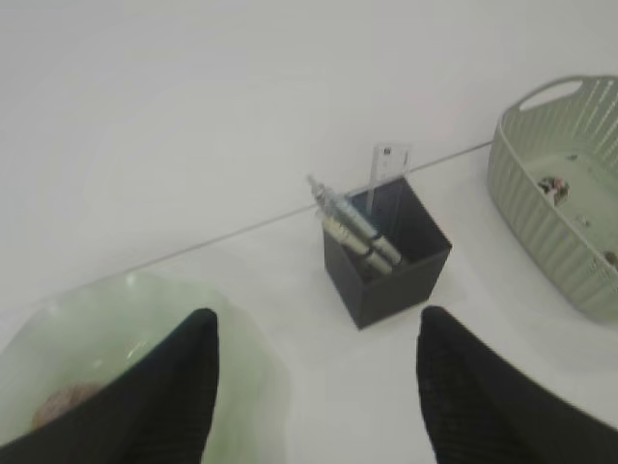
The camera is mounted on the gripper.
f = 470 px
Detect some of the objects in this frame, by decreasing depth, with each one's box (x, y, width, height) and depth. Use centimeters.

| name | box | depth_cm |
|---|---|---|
| green plastic basket | [488, 76, 130, 243] | 49.2 |
| light green bowl | [0, 273, 288, 191] | 39.9 |
| clear plastic ruler | [366, 143, 46, 73] | 35.5 |
| black pen holder | [323, 178, 129, 151] | 34.4 |
| white pen | [307, 176, 96, 90] | 33.5 |
| white pen | [322, 215, 70, 60] | 33.2 |

